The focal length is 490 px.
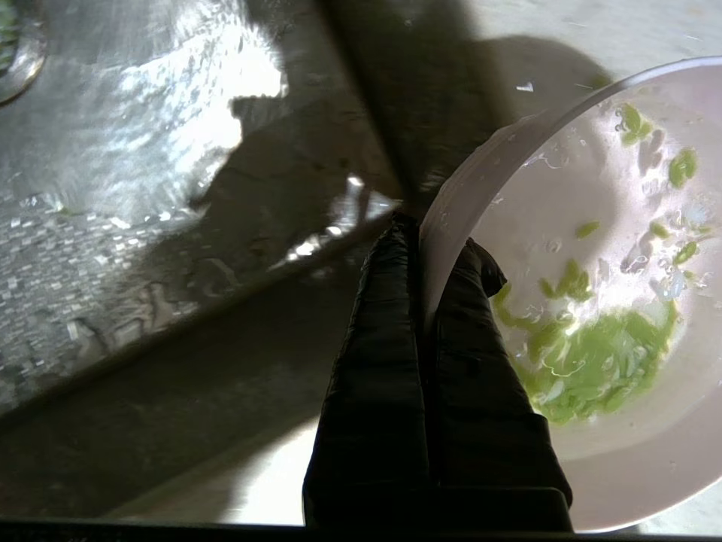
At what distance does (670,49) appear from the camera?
228mm

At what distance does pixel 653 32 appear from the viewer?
0.737 ft

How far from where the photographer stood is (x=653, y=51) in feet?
0.747

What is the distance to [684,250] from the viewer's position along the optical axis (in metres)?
0.166
